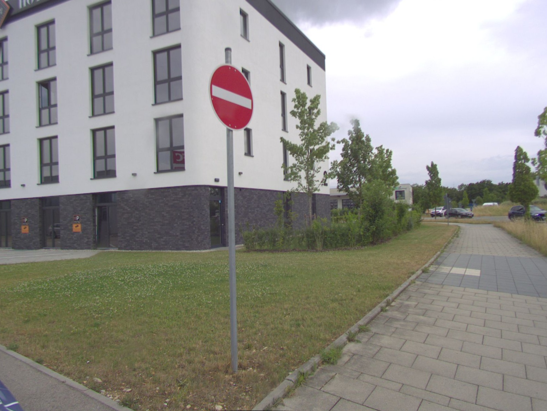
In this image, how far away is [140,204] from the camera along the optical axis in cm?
1610

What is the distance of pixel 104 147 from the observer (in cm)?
1714

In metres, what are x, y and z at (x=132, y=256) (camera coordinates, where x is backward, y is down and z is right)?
(-13.96, 2.07, -5.91)

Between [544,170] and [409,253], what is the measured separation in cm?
979

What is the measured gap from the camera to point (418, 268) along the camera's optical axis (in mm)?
8183

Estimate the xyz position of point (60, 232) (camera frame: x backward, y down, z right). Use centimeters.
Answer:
(-1795, 143, -1162)

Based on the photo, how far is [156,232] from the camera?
15.9 m

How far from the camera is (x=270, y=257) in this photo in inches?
450

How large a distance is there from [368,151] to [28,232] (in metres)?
20.0

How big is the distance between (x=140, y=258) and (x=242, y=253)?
3.99m

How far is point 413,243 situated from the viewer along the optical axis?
14.6 meters

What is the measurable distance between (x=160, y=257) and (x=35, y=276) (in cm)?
460

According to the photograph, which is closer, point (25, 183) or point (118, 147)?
point (118, 147)

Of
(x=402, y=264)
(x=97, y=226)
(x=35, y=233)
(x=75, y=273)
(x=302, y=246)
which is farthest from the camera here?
(x=35, y=233)

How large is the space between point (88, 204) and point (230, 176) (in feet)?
24.9

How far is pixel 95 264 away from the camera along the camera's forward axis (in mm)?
11596

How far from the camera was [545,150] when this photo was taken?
16440 millimetres

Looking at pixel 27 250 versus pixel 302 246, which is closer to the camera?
pixel 302 246

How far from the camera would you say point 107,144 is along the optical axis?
56.9 ft

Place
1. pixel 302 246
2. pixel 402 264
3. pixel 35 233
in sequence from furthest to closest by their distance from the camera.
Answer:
1. pixel 35 233
2. pixel 302 246
3. pixel 402 264

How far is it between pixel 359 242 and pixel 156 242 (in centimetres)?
916

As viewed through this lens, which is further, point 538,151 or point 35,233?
point 35,233

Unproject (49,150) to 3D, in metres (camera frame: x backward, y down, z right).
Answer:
(-18.49, -2.99, -12.61)
